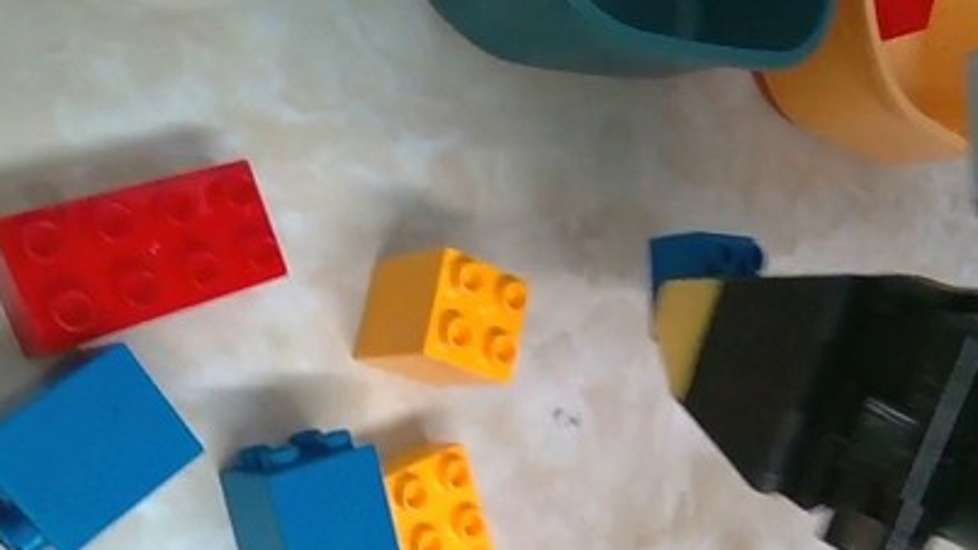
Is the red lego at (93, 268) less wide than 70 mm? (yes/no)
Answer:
Yes.
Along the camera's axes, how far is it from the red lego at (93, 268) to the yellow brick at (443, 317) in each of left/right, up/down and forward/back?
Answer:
Right by 75 mm, down by 7 mm, forward by 44 mm.
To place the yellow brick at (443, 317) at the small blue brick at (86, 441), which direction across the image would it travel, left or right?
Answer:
Left.
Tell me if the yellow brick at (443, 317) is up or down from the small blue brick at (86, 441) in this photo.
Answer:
Up.
